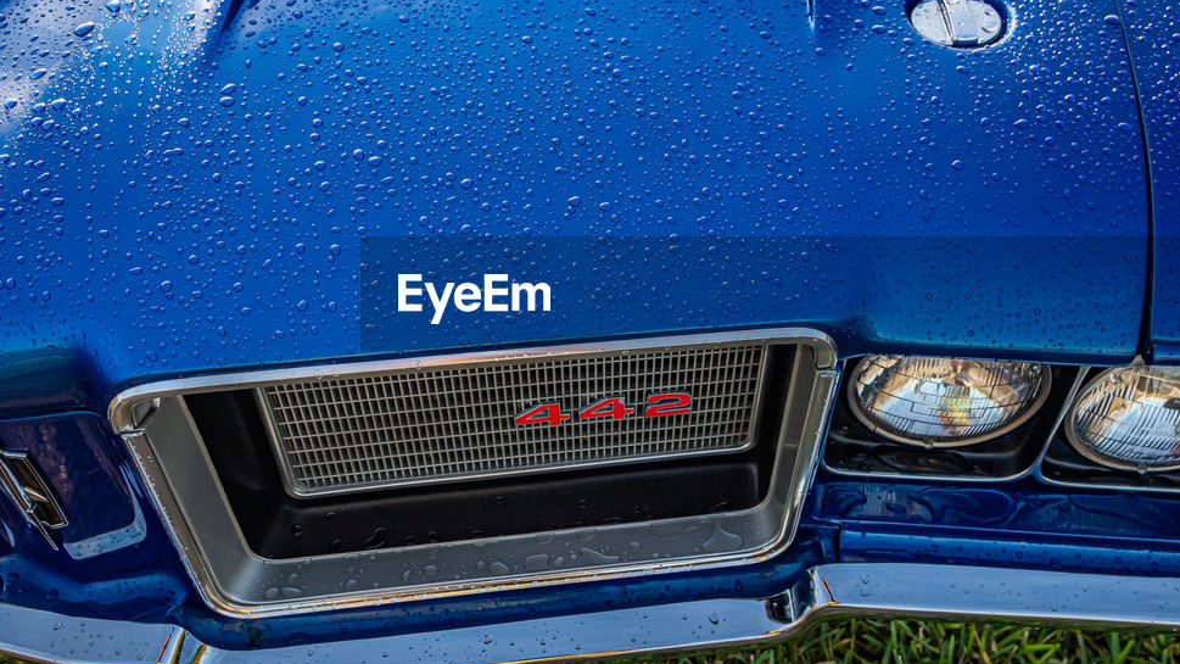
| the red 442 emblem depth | 973 millimeters. |
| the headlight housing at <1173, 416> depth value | 942 millimeters. |
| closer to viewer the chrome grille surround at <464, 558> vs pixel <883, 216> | Pixel <883, 216>. |
